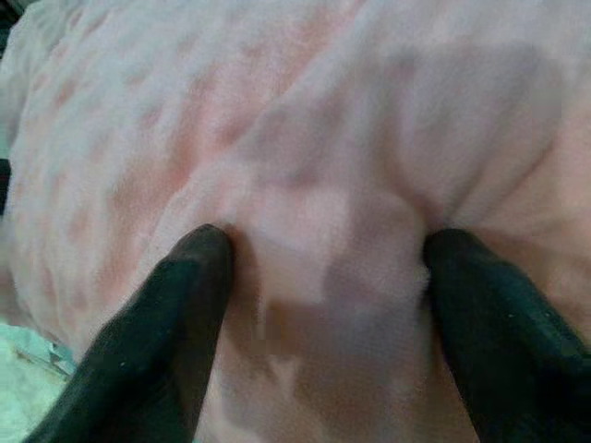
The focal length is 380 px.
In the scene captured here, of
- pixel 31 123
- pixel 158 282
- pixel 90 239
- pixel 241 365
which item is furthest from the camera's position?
pixel 31 123

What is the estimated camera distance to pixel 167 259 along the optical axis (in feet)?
0.266

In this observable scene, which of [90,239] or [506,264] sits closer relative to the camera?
[506,264]

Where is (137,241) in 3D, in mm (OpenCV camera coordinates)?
(-51, 8, 122)

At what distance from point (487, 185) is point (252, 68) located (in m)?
0.075

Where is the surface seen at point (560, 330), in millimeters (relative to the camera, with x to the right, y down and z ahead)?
(43, 19, 60)

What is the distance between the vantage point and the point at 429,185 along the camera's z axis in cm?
9.2

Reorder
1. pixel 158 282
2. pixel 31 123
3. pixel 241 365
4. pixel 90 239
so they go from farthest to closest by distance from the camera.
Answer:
pixel 31 123 → pixel 90 239 → pixel 241 365 → pixel 158 282

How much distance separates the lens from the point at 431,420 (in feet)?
0.272

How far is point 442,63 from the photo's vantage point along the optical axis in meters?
0.092

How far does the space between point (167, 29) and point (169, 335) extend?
0.121 metres

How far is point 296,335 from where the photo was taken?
0.300 ft

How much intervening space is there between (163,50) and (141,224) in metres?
0.065

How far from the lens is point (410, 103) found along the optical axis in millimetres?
94

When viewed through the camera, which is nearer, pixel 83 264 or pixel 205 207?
pixel 205 207

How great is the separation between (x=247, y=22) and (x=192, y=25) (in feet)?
0.084

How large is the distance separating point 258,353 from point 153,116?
3.36 inches

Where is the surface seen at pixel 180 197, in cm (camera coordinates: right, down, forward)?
(-3.5, -0.6, 11.4)

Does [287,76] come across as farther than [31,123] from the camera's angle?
No

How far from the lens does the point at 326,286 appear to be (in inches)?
3.49

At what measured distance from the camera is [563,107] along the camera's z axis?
0.288ft

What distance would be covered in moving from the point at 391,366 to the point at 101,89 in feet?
0.502

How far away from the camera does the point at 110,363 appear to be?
5.8 centimetres
